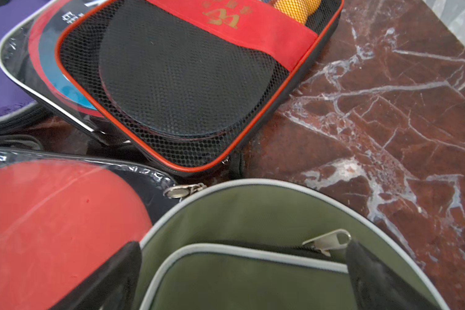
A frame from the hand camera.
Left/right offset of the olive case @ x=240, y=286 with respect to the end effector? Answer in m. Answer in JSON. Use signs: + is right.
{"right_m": -0.001}
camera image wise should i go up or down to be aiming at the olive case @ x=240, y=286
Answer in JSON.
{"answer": "down"}
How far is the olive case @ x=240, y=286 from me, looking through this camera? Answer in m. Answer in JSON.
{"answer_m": 0.114}
